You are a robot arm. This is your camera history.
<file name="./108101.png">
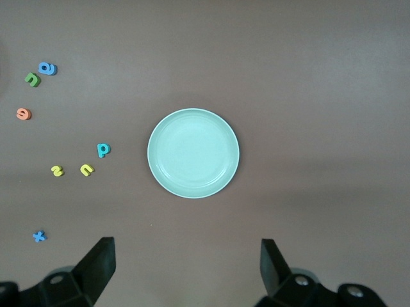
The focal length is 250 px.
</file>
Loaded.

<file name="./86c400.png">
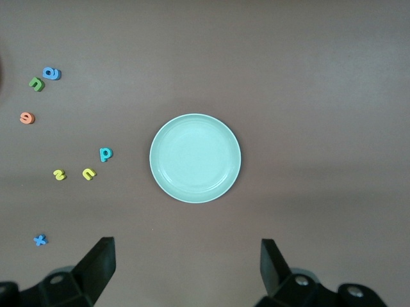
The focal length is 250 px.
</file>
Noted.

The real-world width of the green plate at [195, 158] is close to 0.199 meters.
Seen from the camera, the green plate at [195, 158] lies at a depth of 0.559 meters.
